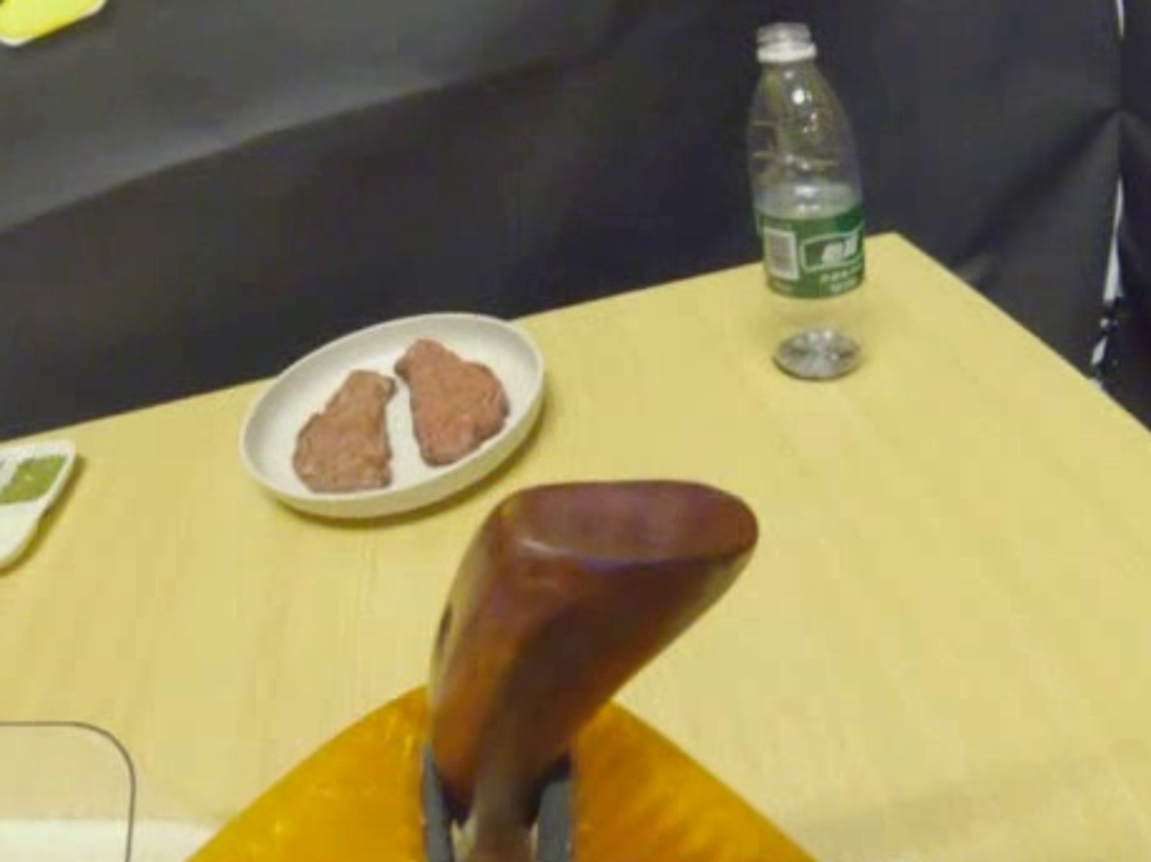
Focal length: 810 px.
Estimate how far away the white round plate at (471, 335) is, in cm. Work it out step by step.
Real span ~ 20.2 cm
Edges: (245, 467), (541, 368)
Span in pixels = sqrt((541 - 245)**2 + (467 - 368)**2) = 312 px
Depth = focal length * real span / span in pixels = 810 * 20.2 / 312 = 52.4 cm
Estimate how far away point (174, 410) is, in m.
0.625
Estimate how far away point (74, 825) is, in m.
0.274
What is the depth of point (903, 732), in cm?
24.0
